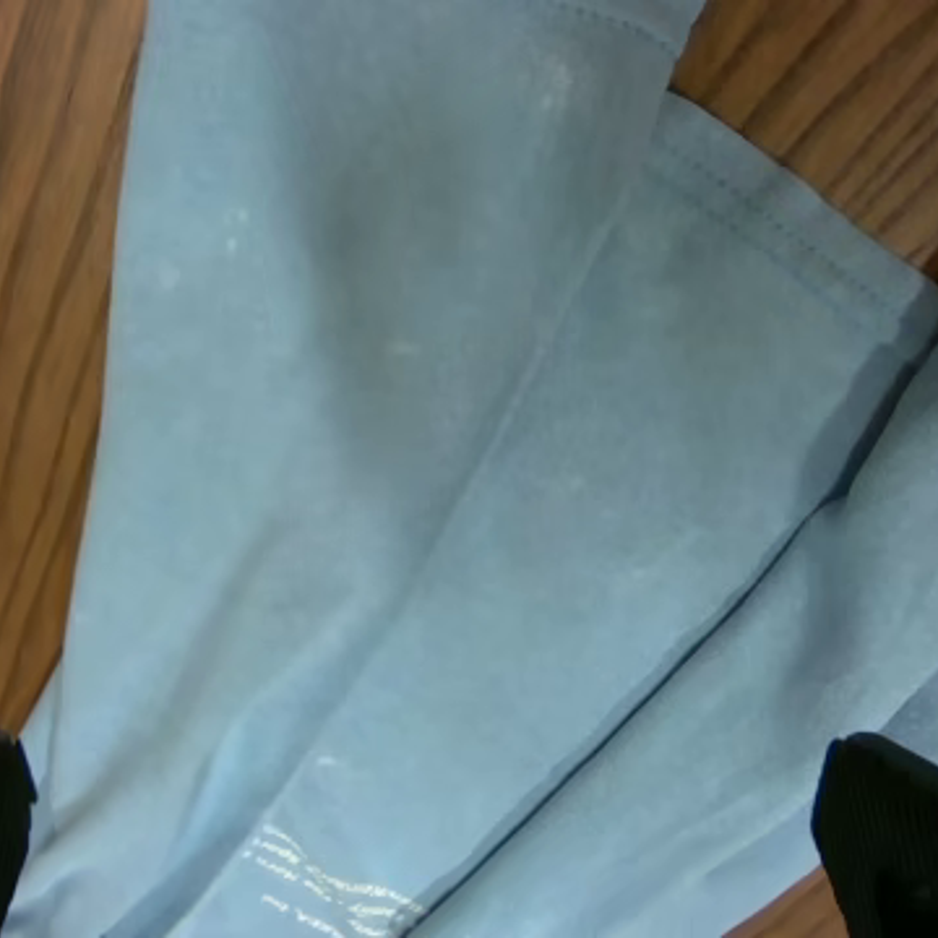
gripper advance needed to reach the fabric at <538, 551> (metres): 0.112
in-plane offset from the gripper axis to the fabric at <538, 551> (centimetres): right 2.8, down 3.6
